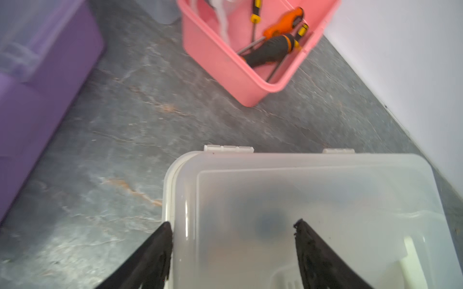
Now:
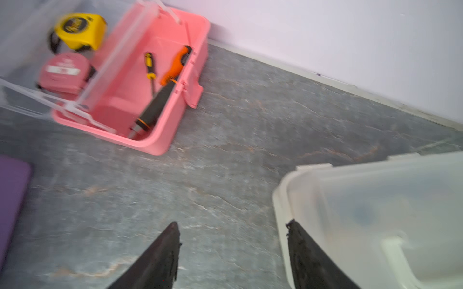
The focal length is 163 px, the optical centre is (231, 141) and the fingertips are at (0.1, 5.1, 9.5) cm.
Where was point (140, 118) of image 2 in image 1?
[243, 56]
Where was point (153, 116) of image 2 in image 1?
[259, 61]
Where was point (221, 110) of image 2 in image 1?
[308, 93]
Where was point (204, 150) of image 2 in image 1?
[285, 125]
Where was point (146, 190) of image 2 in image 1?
[224, 136]
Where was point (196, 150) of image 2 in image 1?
[278, 120]
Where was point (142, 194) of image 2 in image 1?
[219, 139]
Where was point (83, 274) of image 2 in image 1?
[141, 195]
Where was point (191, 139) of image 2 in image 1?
[276, 106]
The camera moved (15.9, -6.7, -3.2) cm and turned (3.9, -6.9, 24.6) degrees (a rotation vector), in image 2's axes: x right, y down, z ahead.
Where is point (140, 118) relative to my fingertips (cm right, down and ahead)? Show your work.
In image 1: (243, 56)
Lens distortion: small
Without the rotation = (243, 56) rotated by (-3.9, 6.9, -24.6) degrees = (228, 68)
Disparity in x = 228 − 140 = 88 px
Pixels from centre = 228 − 231 = -3 px
Depth = (focal length × move right − pixels from centre × move ahead) ÷ disparity = (163 × 15.9 − (-3) × (-3.2)) ÷ 88 = (2591.7 − 9.6) ÷ 88 = 2582.1 ÷ 88 = 29.3 cm
Right of the camera ≈ -16.5 cm
Down from the camera ≈ -3.9 cm
From the fingertips = (right, down, depth) − fingertips = (-16.5, -3.9, 29.3) − (0.1, 5.1, 9.5) = (-16.6, -9.0, 19.8) cm
Between the fingers? no
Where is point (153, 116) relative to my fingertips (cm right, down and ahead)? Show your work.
In image 1: (259, 61)
Lens distortion: small
Without the rotation = (259, 61) rotated by (-3.9, 6.9, -24.6) degrees = (244, 65)
Disparity in x = 244 − 153 = 91 px
Pixels from centre = 244 − 231 = 13 px
Depth = (focal length × move right − pixels from centre × move ahead) ÷ disparity = (163 × 15.9 − 13 × (-3.2)) ÷ 91 = (2591.7 − (-41.6)) ÷ 91 = 2633.3 ÷ 91 = 28.9 cm
Right of the camera ≈ -13.9 cm
Down from the camera ≈ -4.1 cm
From the fingertips = (right, down, depth) − fingertips = (-13.9, -4.1, 28.9) − (0.1, 5.1, 9.5) = (-14.0, -9.2, 19.4) cm
Between the fingers? no
